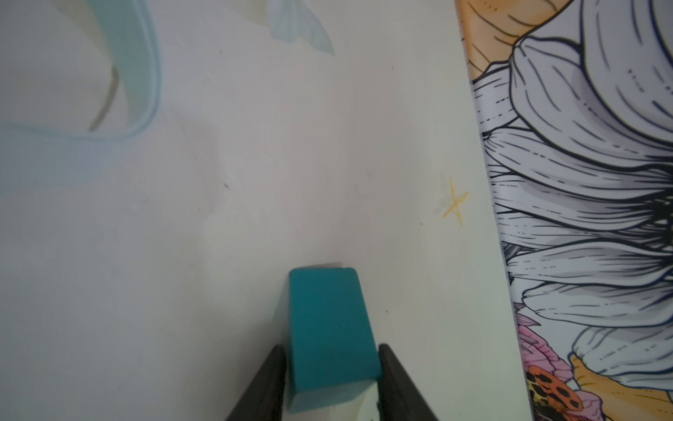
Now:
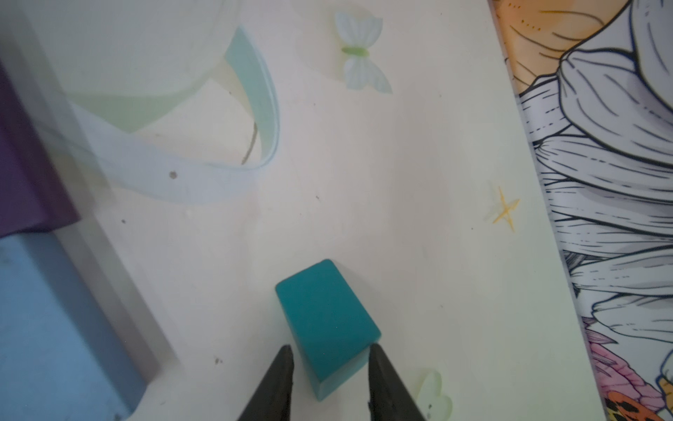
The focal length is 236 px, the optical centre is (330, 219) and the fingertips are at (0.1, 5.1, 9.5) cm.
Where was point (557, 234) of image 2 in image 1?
[498, 226]
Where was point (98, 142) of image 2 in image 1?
out of view
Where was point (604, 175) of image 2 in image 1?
[543, 170]
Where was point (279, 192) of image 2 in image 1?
[163, 175]
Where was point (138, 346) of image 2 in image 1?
out of view
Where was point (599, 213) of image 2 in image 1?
[536, 207]
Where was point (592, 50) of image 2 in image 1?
[543, 38]
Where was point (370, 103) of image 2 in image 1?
[304, 63]
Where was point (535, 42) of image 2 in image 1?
[490, 24]
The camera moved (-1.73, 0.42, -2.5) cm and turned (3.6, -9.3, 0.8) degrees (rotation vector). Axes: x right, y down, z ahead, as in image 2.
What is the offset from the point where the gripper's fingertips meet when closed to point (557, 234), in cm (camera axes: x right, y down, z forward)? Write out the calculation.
Match in image 1: (498, 226)
Lens distortion: small
With the camera's turn undone = (498, 226) rotated by (-3.6, 9.3, -0.8) degrees = (565, 240)
Shift in x = 565 - 557 = 8 px, too small to triangulate
Estimated depth ~ 23.5 cm
Right of the camera = (x - centre x) * depth / focal length = (557 - 330) * 23.5 / 236 = 22.6 cm
Down from the camera = (y - centre y) * depth / focal length = (234 - 219) * 23.5 / 236 = 1.5 cm
Offset = (right, down, depth) - fingertips = (22.6, 1.5, 23.5) - (0.1, 5.1, 9.5) = (22.5, -3.6, 14.0) cm
Between the fingers? no
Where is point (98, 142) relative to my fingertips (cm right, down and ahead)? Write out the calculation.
Match in image 1: out of view, so can't triangulate
Estimated depth ~ 8.2 cm
Right of the camera ~ -8.1 cm
Down from the camera ~ -2.5 cm
Offset = (right, down, depth) - fingertips = (-8.1, -2.5, 8.2) - (0.1, 5.1, 9.5) = (-8.2, -7.6, -1.3) cm
Between the fingers? no
